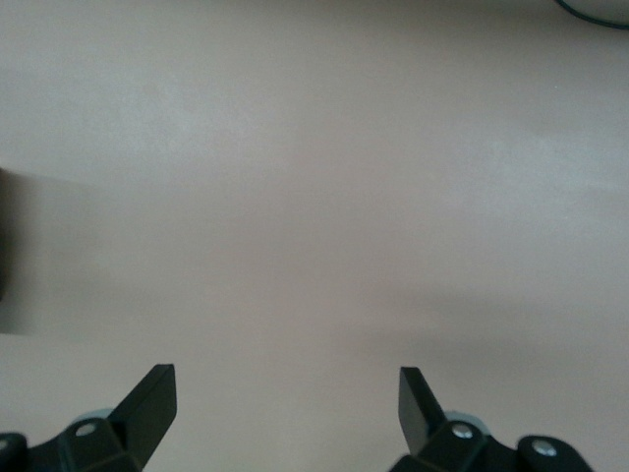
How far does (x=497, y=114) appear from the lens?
1.830 feet

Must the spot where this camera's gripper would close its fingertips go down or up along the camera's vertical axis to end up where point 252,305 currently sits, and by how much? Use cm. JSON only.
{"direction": "down", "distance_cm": 4.6}

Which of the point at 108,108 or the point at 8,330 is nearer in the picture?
the point at 108,108

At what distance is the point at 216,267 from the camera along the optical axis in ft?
1.923

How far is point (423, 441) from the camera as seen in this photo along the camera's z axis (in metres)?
0.117

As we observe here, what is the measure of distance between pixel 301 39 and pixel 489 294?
1.564ft

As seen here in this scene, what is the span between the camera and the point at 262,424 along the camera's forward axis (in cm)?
61.5

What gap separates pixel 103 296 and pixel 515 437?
0.698 m

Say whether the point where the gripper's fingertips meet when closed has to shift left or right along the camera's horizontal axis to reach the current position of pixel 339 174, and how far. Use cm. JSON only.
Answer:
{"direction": "right", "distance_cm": 4.4}

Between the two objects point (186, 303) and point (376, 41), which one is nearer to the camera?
point (376, 41)

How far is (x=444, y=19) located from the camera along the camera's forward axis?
543 millimetres

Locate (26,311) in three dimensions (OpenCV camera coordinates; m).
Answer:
(-0.461, 0.117, 0.596)

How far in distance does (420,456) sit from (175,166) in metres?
0.555

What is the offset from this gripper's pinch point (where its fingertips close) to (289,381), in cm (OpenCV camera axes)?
(-3.3, 17.0, 44.3)

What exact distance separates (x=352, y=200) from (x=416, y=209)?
0.321 feet

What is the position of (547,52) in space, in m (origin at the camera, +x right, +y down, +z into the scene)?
(0.336, -0.269, 0.547)

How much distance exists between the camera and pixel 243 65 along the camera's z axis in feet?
1.811

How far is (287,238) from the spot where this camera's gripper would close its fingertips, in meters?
0.422

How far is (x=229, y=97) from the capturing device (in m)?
0.557

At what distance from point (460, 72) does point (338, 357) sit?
1.535 ft

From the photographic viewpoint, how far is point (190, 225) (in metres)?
0.579

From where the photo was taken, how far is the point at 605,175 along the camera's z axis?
0.567 metres

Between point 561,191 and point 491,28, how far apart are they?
262 mm

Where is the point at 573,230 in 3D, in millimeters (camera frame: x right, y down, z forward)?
(392, -11, 577)

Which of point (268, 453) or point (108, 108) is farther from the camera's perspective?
point (268, 453)
